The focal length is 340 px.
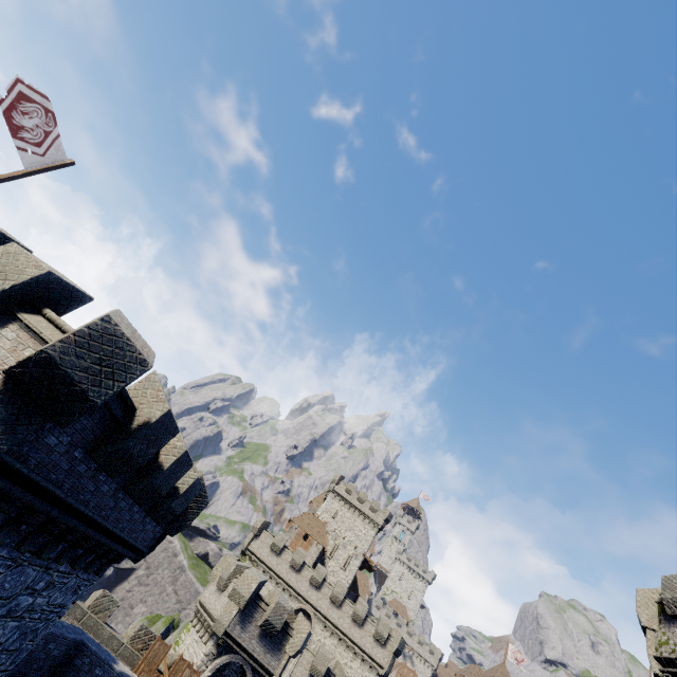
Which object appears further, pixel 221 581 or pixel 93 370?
pixel 221 581

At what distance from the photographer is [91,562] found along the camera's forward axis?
1094 cm

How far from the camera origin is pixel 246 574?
2344 cm

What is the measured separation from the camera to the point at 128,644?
1908 centimetres

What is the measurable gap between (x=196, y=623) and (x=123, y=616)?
199 ft

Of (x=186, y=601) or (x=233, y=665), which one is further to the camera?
(x=186, y=601)

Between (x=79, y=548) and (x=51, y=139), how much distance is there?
13357 millimetres

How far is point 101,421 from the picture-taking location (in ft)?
24.2

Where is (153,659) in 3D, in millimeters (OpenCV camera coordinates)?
(-10446, 18169, 19156)

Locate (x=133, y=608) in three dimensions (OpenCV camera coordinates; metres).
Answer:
(-39.57, 52.25, 65.44)

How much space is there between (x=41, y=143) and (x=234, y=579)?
90.8 feet

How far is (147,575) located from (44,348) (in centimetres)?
8668

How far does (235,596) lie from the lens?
22.7 m

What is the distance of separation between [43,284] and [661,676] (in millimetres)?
28691

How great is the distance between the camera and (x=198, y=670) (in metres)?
20.7

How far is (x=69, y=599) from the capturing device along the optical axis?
36.4 ft

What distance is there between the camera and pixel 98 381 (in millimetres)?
6363

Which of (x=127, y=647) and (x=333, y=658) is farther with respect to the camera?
(x=333, y=658)

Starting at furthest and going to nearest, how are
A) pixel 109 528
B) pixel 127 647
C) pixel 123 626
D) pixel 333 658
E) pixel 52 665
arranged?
1. pixel 123 626
2. pixel 333 658
3. pixel 127 647
4. pixel 52 665
5. pixel 109 528

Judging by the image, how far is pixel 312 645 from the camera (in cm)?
3697

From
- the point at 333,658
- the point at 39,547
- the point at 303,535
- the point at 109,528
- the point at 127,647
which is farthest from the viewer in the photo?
the point at 303,535

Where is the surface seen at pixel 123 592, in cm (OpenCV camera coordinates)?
(-4308, 5092, 6775)

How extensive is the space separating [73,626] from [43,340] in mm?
17169
